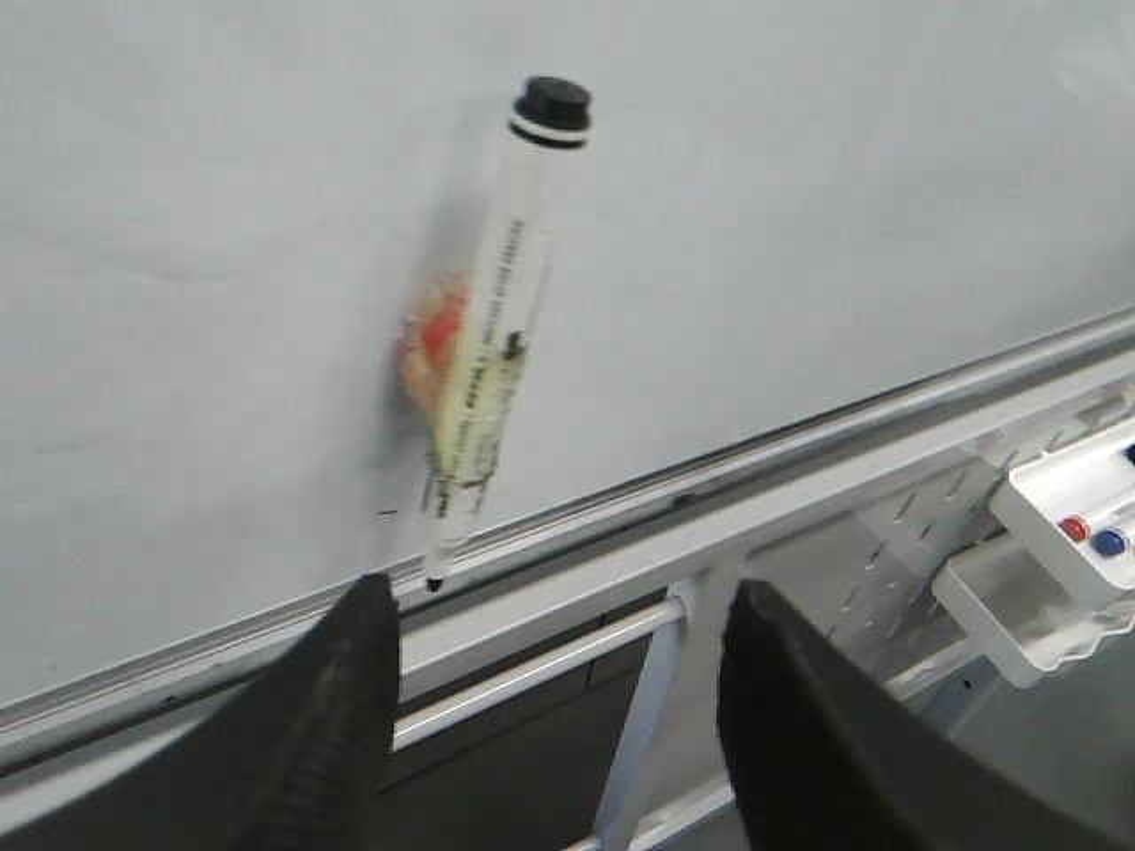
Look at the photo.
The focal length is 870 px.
Question: The whiteboard at pixel (841, 199) to the marker at pixel (550, 119), how far?
Answer: 12.4 cm.

Question: Which is closer: the marker at pixel (550, 119), the whiteboard at pixel (841, 199)?
Answer: The marker.

Question: Find the true width of the marker at pixel (550, 119).
Answer: 1.5 cm.

